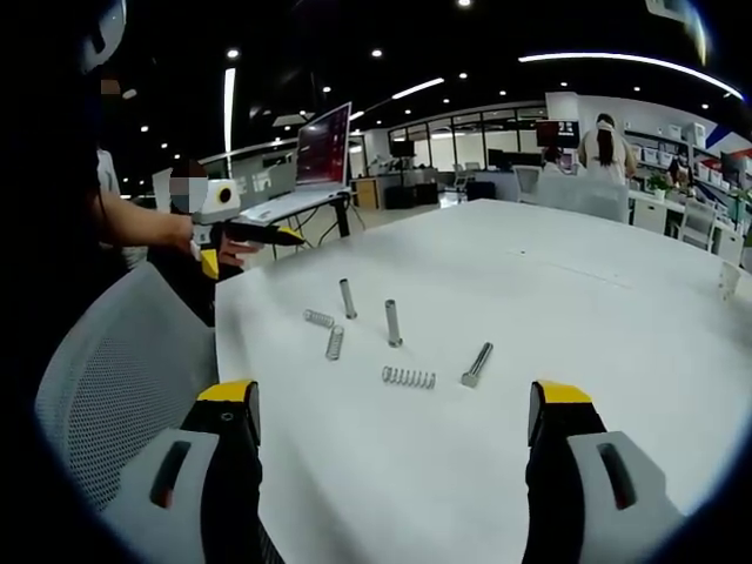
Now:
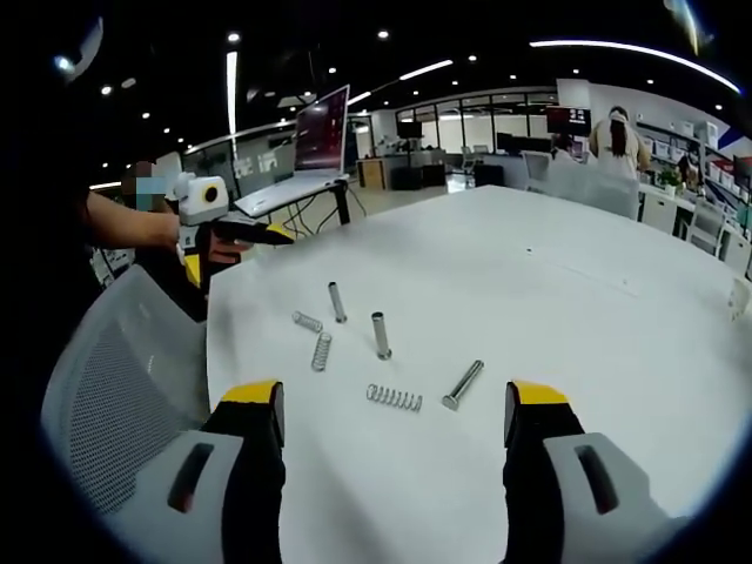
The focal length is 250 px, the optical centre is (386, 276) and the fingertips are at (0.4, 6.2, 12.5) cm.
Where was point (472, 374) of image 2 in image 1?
[484, 355]
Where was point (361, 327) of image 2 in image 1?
[370, 321]
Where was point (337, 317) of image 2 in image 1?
[347, 314]
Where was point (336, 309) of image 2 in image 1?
[347, 306]
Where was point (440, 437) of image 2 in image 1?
[456, 410]
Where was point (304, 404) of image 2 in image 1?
[319, 390]
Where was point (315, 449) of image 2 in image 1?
[332, 429]
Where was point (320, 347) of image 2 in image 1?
[333, 339]
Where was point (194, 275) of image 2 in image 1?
[212, 268]
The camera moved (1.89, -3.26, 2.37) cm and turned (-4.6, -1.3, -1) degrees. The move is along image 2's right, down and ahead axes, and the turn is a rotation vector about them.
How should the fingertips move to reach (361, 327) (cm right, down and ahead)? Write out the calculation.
Same point in image 1: (370, 321)
Lens distortion: small
Corrected for the turn = (370, 321) rotated by (4.6, 1.3, 1) degrees = (375, 300)
Disparity in y = 300 - 327 = -27 px
Pixels from centre = 300 - 276 = 24 px
Depth = (focal length · move down - pixels from centre · move ahead) / disparity = (250 · (-3.26) - 24 · 2.37) / (-27) = (-815 - 56.88) / (-27) = -871.88 / (-27) = 32.3 cm
Right of the camera = (x - centre x) · depth / focal length = (361 - 386) · 32.3 / 250 = -3.2 cm
Down from the camera = (y - centre y) · depth / focal length = (327 - 276) · 32.3 / 250 = 6.6 cm
Offset = (right, down, depth) - fingertips = (-3.2, 6.6, 32.3) - (0.4, 6.2, 12.5) = (-3.6, 0.4, 19.8) cm
Between the fingers? no
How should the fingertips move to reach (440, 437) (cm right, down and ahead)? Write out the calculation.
Same point in image 1: (456, 410)
Lens distortion: too large to triangulate
Estimated depth ≈ 17.5 cm
Right of the camera ≈ 4.5 cm
Down from the camera ≈ 13.6 cm
Offset = (right, down, depth) - fingertips = (4.5, 13.6, 17.5) - (0.4, 6.2, 12.5) = (4.1, 7.4, 5.0) cm
Between the fingers? no
